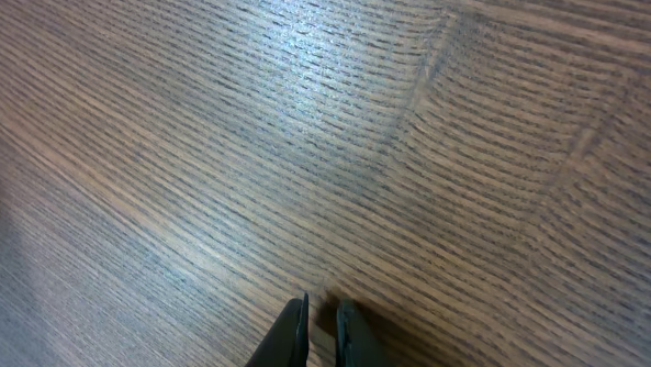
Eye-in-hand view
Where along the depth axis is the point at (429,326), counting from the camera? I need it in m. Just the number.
0.089

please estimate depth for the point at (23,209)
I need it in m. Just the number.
0.144

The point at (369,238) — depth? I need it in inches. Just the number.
3.6

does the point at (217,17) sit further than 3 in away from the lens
Yes.

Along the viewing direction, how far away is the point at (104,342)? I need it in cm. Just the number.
13.4

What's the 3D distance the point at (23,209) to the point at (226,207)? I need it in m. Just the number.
0.102

